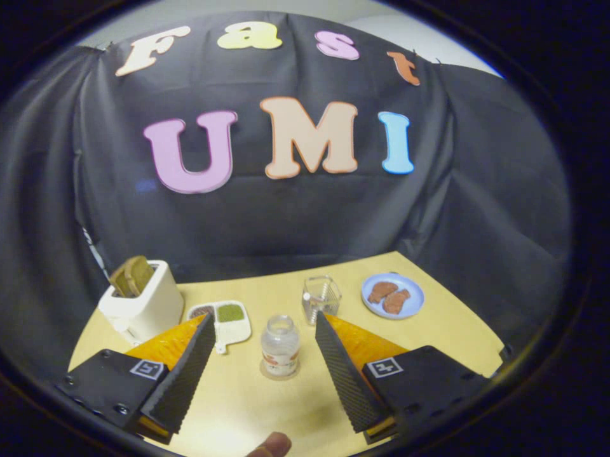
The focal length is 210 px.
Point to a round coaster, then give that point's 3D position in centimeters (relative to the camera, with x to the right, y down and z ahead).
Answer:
[279,373], at (-3.3, 31.0, 29.6)

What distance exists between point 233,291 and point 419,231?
0.872 metres

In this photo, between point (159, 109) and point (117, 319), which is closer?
point (117, 319)

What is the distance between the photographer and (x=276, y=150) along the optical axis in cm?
60.8

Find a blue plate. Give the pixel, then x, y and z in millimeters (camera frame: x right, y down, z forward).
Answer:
(393,295), at (257, 211, 527)

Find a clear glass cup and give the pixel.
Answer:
[321, 298]

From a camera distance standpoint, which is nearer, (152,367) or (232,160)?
(152,367)

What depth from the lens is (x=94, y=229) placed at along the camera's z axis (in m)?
0.473

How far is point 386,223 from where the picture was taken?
2.777 feet

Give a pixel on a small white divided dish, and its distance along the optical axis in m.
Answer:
(222,319), 0.415 m

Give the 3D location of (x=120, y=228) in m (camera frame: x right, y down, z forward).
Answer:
(-0.643, -0.007, 0.521)

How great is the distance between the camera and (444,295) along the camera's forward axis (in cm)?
53.8

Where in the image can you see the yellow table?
(254, 406)

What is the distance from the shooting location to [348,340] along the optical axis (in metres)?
0.102

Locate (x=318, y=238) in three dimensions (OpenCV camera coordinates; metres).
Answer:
(0.050, 0.044, 0.778)

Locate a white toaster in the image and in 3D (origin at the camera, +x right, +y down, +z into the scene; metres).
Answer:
(143, 303), at (-0.279, 0.153, 0.261)

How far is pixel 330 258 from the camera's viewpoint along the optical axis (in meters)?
0.827

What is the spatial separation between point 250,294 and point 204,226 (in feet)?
0.999

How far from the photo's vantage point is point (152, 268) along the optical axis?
38.2 cm

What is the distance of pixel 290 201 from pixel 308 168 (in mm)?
141

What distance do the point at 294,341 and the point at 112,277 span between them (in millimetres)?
381

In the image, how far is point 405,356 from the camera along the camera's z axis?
0.233ft
